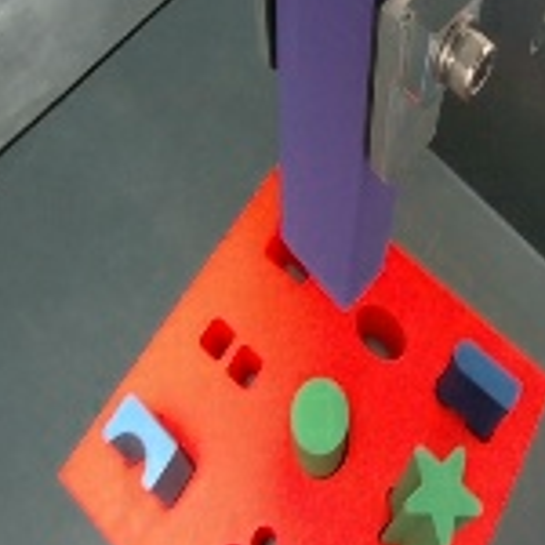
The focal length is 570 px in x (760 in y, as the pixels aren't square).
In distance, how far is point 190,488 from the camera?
367 mm

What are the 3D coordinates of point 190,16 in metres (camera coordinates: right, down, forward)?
(-0.081, -0.192, 0.557)

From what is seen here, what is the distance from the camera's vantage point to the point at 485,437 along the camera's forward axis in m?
0.356

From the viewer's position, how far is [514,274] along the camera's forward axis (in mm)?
449

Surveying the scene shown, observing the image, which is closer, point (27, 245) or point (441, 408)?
point (441, 408)

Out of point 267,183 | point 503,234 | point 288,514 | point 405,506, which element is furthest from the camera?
point 503,234

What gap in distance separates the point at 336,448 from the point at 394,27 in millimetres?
242

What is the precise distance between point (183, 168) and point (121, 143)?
0.202 ft

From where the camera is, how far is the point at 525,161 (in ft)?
1.391

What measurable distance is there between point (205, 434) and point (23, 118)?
290mm

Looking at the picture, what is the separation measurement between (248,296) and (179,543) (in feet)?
0.410

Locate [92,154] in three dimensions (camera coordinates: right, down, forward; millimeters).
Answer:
(-159, -79, 511)

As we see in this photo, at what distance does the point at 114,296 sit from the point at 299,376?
0.170 m

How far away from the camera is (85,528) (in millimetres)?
413

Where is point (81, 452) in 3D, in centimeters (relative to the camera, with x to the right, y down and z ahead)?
(-12.0, 8.5, 37.9)

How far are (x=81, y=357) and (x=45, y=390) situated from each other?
30 mm

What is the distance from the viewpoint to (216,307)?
0.404 m

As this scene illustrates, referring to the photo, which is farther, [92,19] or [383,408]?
[92,19]

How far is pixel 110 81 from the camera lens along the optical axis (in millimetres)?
536

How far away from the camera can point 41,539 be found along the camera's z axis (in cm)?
41.3

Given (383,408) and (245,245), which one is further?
(245,245)

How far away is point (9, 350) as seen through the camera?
0.458 metres

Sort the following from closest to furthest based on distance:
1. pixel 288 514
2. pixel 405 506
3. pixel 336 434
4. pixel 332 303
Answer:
1. pixel 405 506
2. pixel 336 434
3. pixel 288 514
4. pixel 332 303
